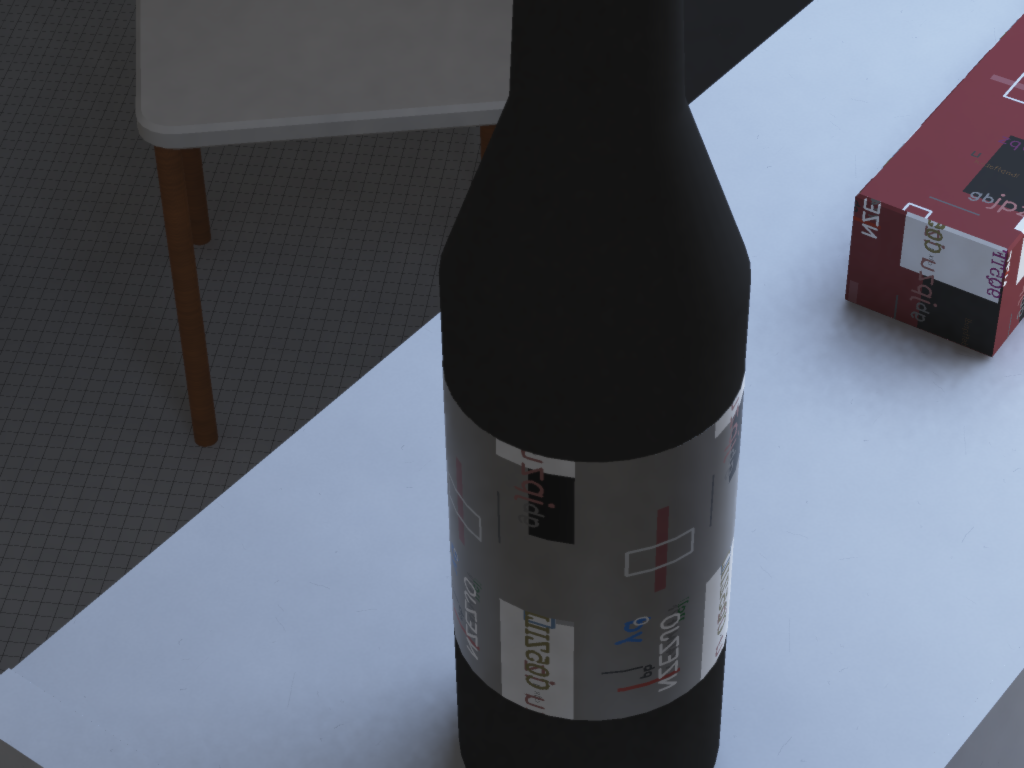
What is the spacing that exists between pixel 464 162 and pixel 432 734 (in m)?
2.72

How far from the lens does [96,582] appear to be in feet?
8.82

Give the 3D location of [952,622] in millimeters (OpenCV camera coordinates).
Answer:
(106, 57, 584)

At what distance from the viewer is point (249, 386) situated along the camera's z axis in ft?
9.60

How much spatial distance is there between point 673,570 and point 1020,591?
5.48 inches

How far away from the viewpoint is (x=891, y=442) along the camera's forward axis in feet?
2.07

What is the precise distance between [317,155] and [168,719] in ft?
8.98

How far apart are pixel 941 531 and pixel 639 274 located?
196mm

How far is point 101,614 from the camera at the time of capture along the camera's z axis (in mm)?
589

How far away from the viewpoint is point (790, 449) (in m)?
0.63

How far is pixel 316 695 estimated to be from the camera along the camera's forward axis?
22.40 inches

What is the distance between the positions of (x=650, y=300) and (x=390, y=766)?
0.16m

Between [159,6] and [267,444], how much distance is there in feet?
1.71

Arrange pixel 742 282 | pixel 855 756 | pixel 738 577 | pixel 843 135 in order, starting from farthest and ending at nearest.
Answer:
pixel 843 135, pixel 738 577, pixel 855 756, pixel 742 282

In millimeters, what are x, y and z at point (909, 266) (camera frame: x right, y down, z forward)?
(107, -31, 652)

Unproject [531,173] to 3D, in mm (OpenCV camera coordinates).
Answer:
(3, -38, 435)

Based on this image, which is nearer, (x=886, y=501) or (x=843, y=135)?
(x=886, y=501)

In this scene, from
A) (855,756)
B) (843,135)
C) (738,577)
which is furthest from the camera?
(843,135)

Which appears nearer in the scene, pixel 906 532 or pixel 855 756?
pixel 855 756

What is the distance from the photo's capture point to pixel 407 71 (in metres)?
2.61

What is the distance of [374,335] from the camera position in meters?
2.99

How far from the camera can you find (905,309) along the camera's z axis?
2.170ft

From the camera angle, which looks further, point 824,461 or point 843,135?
point 843,135
